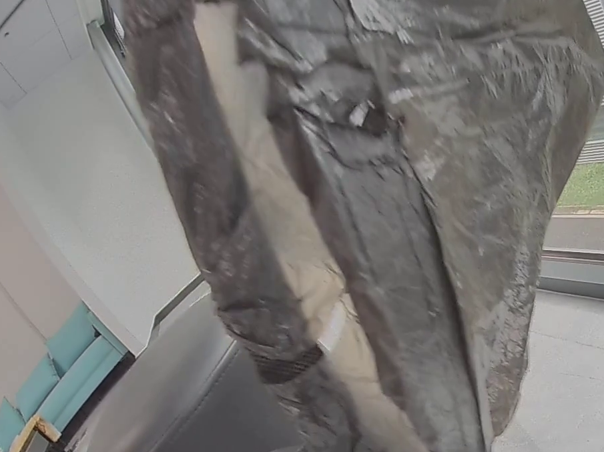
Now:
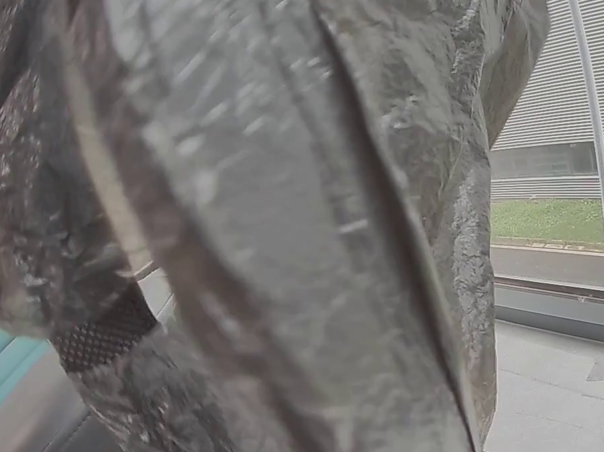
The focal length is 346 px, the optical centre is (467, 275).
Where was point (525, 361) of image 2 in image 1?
[569, 326]
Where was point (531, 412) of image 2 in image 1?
[575, 372]
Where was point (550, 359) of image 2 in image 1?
[591, 322]
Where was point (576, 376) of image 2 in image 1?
out of view
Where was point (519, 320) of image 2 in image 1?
[561, 288]
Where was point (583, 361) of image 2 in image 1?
out of view
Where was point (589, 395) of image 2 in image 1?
out of view
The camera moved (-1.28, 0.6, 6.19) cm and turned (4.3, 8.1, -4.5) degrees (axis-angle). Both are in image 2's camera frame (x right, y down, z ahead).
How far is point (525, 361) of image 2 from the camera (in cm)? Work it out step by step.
Match in image 1: (569, 326)
Lens distortion: small
With the camera's turn undone = (569, 326) rotated by (-4.3, -8.1, 4.5) degrees = (514, 357)
Parallax in x = 514 - 525 = -11 px
Pixels from centre = 514 - 467 = 47 px
Depth = (focal length * move right - pixels from centre * move ahead) / parallax = (346 * (-1.28) - 47 * 6.19) / (-11) = (-442.88 - 290.93) / (-11) = -733.81 / (-11) = 66.7 cm
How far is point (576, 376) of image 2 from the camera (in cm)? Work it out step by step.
Match in image 1: out of view, so can't triangulate
Depth: about 59.0 cm
